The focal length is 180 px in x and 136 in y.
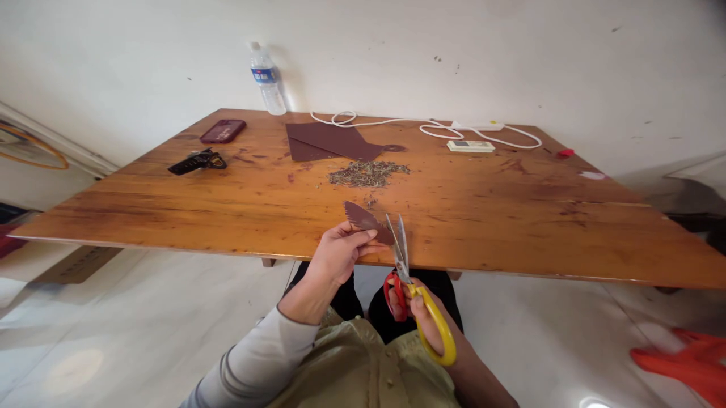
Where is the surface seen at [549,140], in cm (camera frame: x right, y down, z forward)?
(60.9, -26.7, 56.0)

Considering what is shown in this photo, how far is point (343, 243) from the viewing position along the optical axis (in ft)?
0.73

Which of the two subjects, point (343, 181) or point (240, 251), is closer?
point (240, 251)

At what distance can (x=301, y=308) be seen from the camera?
7.67 inches

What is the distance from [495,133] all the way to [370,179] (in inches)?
20.44

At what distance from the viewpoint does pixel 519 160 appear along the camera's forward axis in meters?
0.48

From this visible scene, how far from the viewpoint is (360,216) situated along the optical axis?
26.9 centimetres

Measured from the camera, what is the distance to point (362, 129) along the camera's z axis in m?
0.57

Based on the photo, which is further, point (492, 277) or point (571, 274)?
point (492, 277)

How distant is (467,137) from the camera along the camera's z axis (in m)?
0.57

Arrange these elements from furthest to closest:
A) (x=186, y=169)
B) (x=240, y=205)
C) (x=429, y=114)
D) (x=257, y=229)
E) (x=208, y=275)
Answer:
1. (x=208, y=275)
2. (x=429, y=114)
3. (x=186, y=169)
4. (x=240, y=205)
5. (x=257, y=229)

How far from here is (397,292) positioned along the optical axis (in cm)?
27.2

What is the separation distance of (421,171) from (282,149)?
0.37 m

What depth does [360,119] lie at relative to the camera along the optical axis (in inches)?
24.69

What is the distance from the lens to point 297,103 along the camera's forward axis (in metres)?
0.63

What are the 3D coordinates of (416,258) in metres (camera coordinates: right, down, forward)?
(0.096, 0.114, 0.281)

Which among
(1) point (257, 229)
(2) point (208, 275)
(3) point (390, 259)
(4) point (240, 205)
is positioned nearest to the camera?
(3) point (390, 259)

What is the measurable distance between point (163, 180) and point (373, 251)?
19.56 inches

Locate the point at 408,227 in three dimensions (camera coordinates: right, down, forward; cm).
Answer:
(9.6, 5.6, 32.3)

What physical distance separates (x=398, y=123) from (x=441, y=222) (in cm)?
50.7

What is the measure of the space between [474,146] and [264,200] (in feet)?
1.88

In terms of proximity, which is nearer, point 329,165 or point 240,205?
point 240,205

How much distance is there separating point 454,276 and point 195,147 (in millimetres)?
1230
